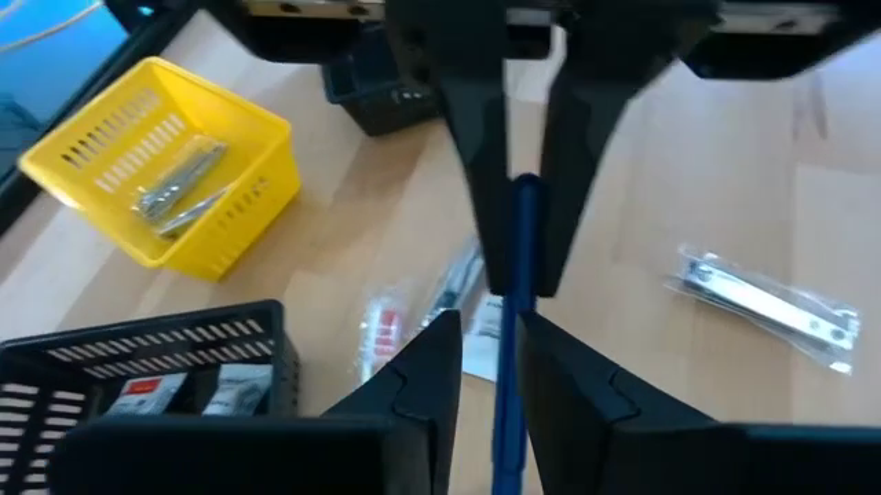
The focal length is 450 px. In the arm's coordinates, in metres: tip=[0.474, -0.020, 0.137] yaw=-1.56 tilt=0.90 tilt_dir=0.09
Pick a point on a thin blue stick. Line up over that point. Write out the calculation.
Thin blue stick: pixel (510, 432)
Going straight down, the gripper lands at: (492, 427)
Offset right in the image ≈ 0.006 m
Offset up in the image ≈ -0.019 m
Image right, in the arm's axes = (cos(yaw), sin(yaw)) = (cos(-1.56), sin(-1.56)) = (0.011, -1.000)
Image up, in the arm's axes = (-sin(yaw), cos(yaw)) = (1.000, 0.011)
Move = offset right * image right + offset up * image up = 0.006 * (0.011, -1.000) + (-0.019) * (1.000, 0.011) = (-0.019, -0.006) m
Goal = tip + move = (0.474, -0.020) + (-0.019, -0.006) = (0.455, -0.026) m
Distance to move = sqrt((-0.019)^2 + (-0.006)^2) = 0.01992 m
Already lined up (within 0.02 m)? 0.01992 < 0.02, so yes
